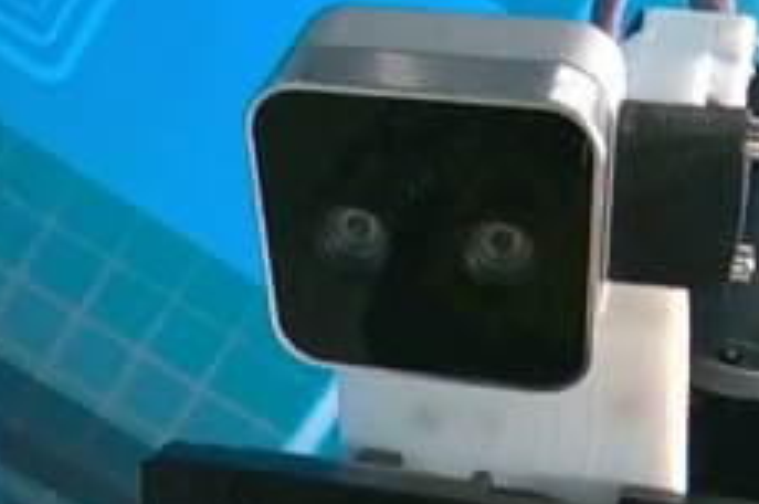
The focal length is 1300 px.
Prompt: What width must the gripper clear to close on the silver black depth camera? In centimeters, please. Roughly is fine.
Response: 4 cm

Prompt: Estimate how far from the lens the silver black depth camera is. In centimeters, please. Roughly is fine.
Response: 15 cm

